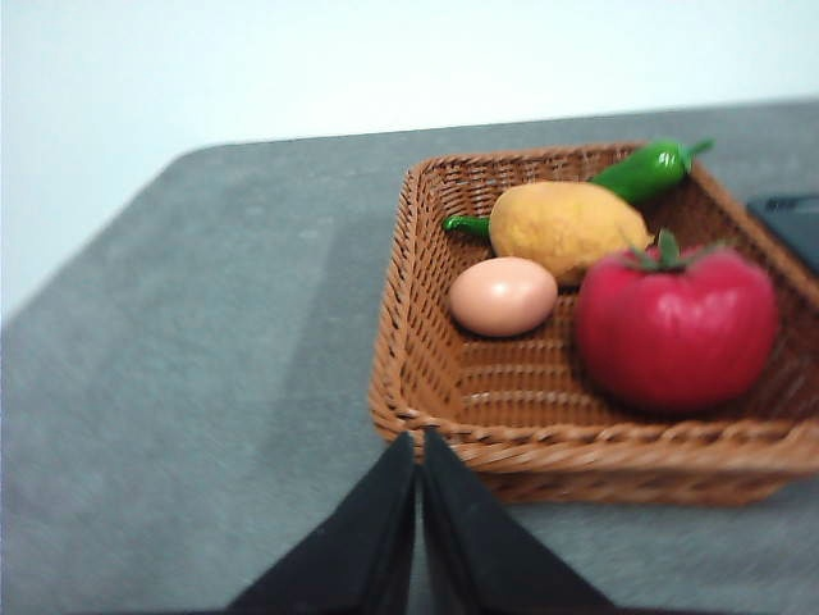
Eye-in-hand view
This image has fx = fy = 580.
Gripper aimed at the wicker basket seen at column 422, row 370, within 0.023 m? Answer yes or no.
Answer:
No.
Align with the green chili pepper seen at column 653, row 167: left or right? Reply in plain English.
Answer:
From what I can see, right.
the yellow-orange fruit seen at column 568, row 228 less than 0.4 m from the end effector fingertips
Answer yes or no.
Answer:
Yes.
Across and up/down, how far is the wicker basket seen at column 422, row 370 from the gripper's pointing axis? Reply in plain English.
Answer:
The sideways and vertical offset from the gripper's axis to the wicker basket seen at column 422, row 370 is 0.001 m right and 0.047 m down.
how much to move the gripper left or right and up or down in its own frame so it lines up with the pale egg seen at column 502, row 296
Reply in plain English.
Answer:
In the gripper's frame, pointing the fingers straight at the pale egg seen at column 502, row 296 calls for a shift of 0.042 m right and 0.029 m down.
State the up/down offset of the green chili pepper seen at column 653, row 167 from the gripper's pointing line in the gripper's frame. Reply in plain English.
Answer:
Around 0.025 m up, I think.
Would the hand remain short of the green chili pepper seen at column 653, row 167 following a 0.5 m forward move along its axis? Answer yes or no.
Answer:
No.
